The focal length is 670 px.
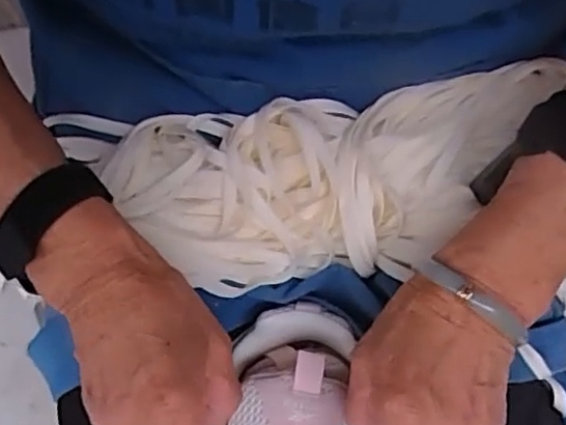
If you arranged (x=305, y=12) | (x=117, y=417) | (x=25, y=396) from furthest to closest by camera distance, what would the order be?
(x=25, y=396) > (x=305, y=12) > (x=117, y=417)

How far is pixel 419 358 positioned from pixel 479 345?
3.0 cm

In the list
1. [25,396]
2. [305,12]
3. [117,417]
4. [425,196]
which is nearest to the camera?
[117,417]

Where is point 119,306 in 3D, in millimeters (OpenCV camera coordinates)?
(-76, 44, 309)

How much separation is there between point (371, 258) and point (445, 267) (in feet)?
0.285

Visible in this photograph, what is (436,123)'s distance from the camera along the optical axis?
39.6 centimetres

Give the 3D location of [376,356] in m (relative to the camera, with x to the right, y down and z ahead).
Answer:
(0.045, 0.068, 0.311)

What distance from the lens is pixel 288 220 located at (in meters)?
0.398

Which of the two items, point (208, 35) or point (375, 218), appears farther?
point (375, 218)

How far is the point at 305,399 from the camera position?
0.353 meters

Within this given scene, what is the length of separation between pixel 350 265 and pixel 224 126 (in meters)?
0.113

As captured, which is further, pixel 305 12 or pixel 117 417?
pixel 305 12

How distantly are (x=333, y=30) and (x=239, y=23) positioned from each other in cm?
4.7

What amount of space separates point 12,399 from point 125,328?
0.550 m

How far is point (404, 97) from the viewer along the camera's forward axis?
40.4 cm

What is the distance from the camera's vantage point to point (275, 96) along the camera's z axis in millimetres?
397

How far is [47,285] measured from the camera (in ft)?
1.054

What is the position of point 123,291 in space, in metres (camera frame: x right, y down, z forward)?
(-0.074, 0.037, 0.310)

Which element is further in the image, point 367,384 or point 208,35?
point 208,35

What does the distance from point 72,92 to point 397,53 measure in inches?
8.01

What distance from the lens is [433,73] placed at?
1.312 ft

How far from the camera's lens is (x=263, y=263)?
40.6 cm

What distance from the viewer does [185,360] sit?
307 mm
